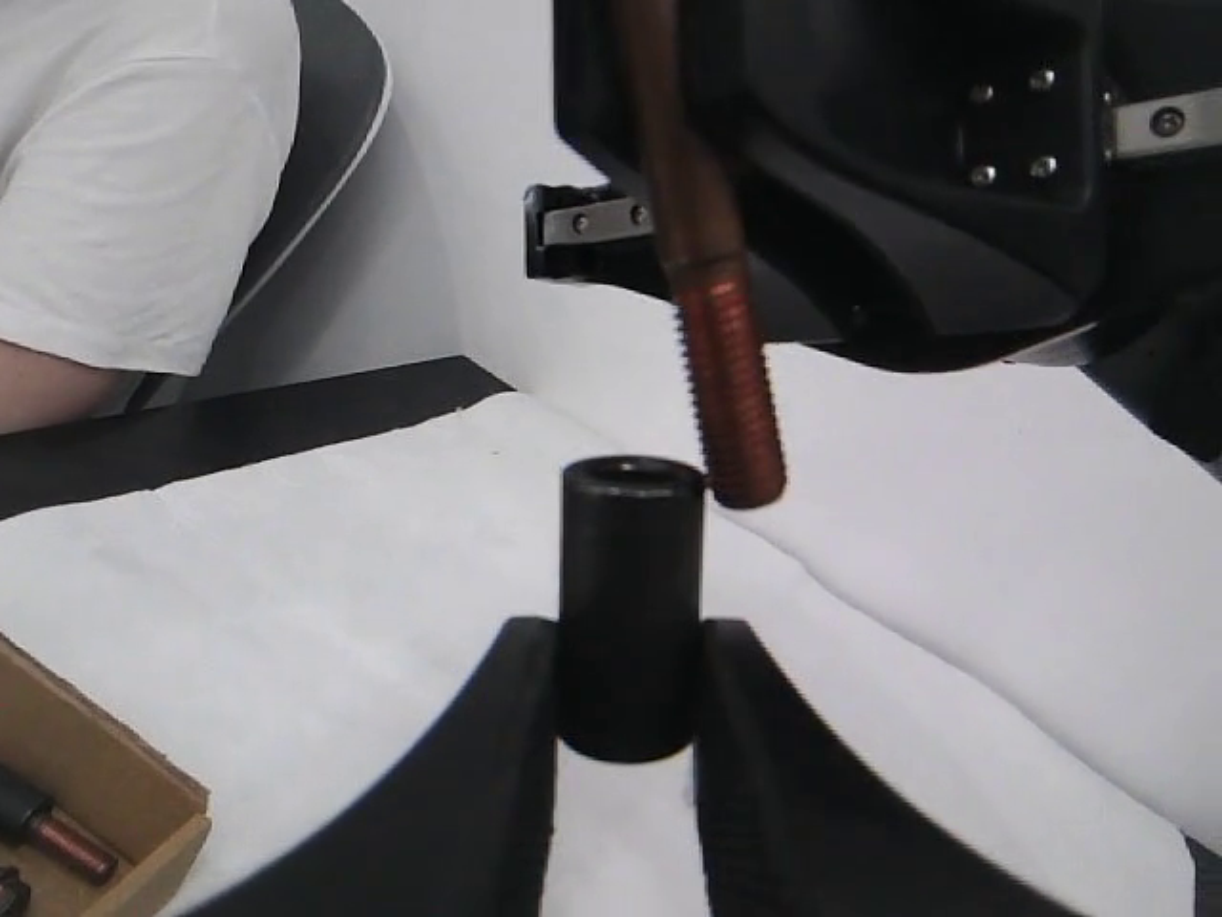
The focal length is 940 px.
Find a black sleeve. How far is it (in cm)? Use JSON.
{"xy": [629, 562], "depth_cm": 10.6}
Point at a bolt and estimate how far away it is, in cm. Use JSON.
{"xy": [726, 390], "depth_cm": 10.3}
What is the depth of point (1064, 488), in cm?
64.8
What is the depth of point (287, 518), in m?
0.535
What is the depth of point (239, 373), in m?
0.965
